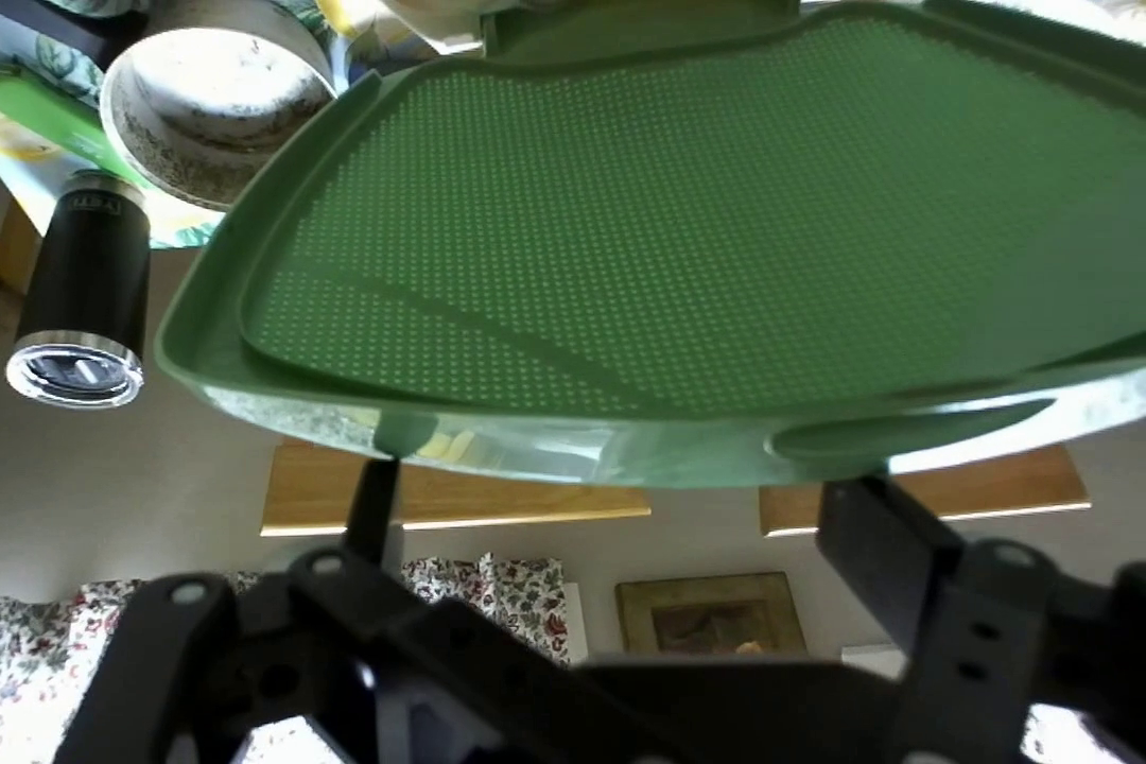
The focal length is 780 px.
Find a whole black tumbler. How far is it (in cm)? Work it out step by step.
Location: (86, 280)
Endpoints: (66, 407), (125, 182)
Size in pixels = sqrt((125 - 66)**2 + (407 - 182)**2) = 233 px
True size ~ 19.0 cm
Depth = focal length * true size / size in pixels = 780 * 19.0 / 233 = 63.6 cm
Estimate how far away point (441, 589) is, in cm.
140.0
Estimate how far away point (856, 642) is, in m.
1.36
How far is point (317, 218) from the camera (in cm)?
22.7
